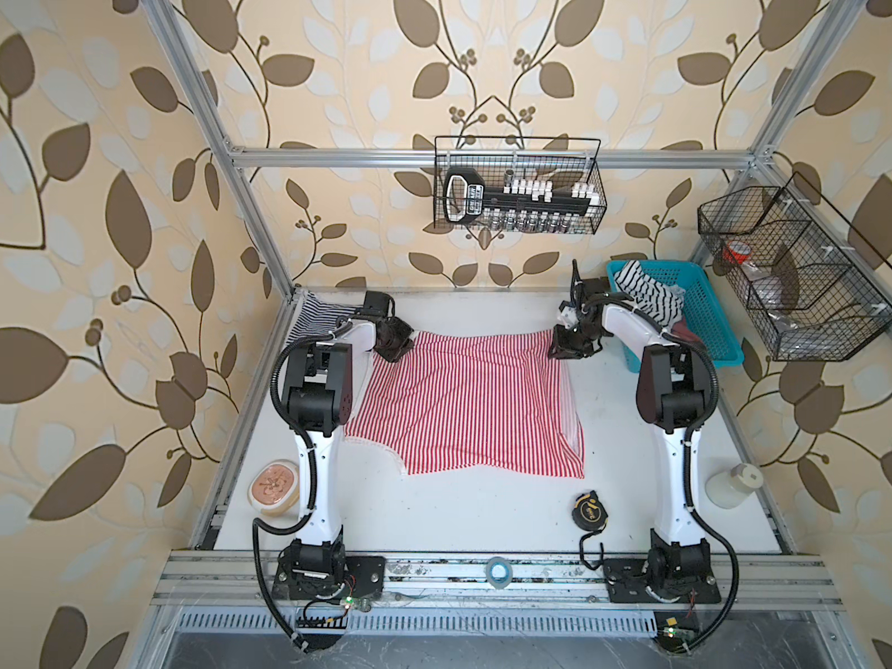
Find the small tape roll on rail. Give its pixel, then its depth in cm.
(498, 566), 76.8 cm
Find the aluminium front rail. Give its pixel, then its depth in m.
(757, 579), 0.767 m
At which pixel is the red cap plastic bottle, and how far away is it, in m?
(761, 276), 0.707 m
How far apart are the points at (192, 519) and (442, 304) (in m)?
0.780
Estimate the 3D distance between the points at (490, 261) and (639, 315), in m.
0.533
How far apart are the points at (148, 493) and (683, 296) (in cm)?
132.4
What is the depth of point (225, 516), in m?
0.839
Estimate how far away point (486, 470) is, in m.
0.885
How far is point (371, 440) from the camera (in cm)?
93.1
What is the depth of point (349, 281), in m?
1.242
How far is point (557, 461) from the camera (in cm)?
88.4
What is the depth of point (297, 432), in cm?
62.3
